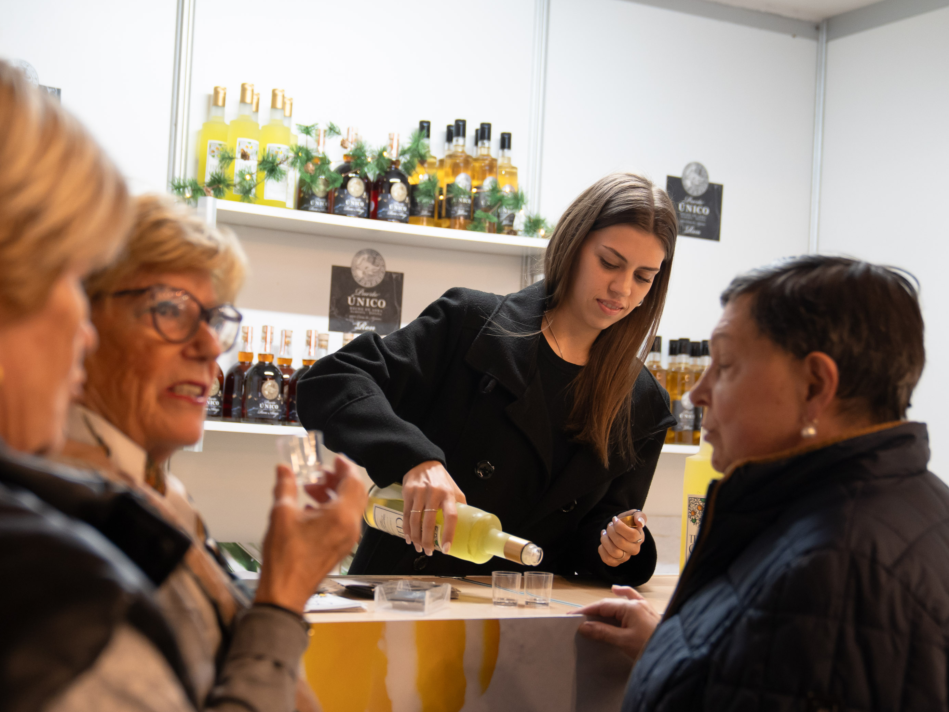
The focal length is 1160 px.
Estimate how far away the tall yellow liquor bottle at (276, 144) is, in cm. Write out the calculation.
Edge pixels: (281, 89), (274, 206)
Real size ≈ 33.1 cm
Size in the image = √((281 − 274)² + (206 − 89)²) = 117 px
Depth = focal length × real size ÷ size in the image = 1160 × 33.1 ÷ 117 = 328.2 cm
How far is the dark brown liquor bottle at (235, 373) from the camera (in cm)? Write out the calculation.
Edge pixels: (245, 326), (230, 420)
Real size ≈ 26.9 cm
Size in the image = √((245 − 230)² + (420 − 326)²) = 95 px
Depth = focal length × real size ÷ size in the image = 1160 × 26.9 ÷ 95 = 328.5 cm
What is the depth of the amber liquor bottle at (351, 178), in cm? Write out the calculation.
Edge pixels: (356, 127), (350, 216)
Real size ≈ 25.3 cm
Size in the image = √((356 − 350)² + (216 − 127)²) = 89 px
Depth = focal length × real size ÷ size in the image = 1160 × 25.3 ÷ 89 = 329.8 cm
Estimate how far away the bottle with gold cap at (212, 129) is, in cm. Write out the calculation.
Edge pixels: (223, 86), (203, 184)
Real size ≈ 28.3 cm
Size in the image = √((223 − 203)² + (184 − 86)²) = 100 px
Depth = focal length × real size ÷ size in the image = 1160 × 28.3 ÷ 100 = 328.3 cm
